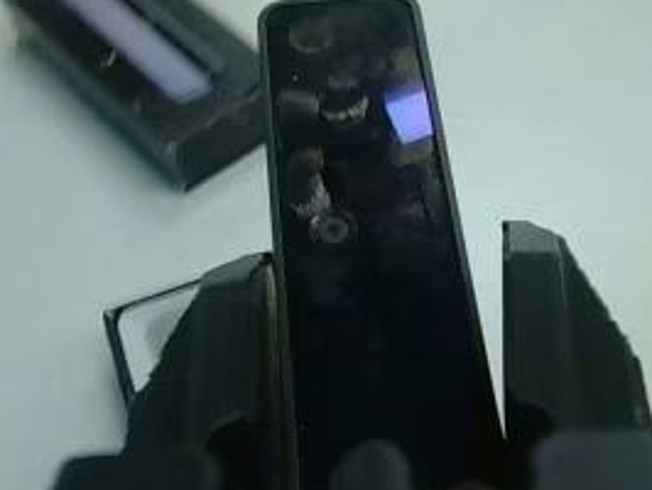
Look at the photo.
Input: please estimate depth for the point at (587, 162)
Report lengths in inches. No need to be exact. Number only.
Output: 11
Input: Checking: how far is the point at (64, 194) from the point at (312, 126)? Report lengths in inches. No need to be exact. Number only.
Output: 7
Input: Which is further into the scene, the point at (64, 194) or the point at (388, 248)?
Output: point at (64, 194)
Input: Tell me: the point at (11, 126) or the point at (312, 126), which is nearer the camera?
Output: point at (312, 126)
Input: How far apart, point to point, are the point at (11, 126) and the point at (587, 162)? Report lengths in inches. No need to be exact. Number only.
Output: 9
Input: distance camera the point at (479, 55)
Report lengths in inches. No need to be exact. Number only.
Output: 12
Input: Find the real distance, not the image one, between the point at (511, 162) and the point at (388, 248). Report lengths in inches. No need to be exact. Number only.
Output: 7
Input: How far back from the lens is the point at (511, 162)? Report lengths in inches. No need to be exact. Number only.
Output: 11
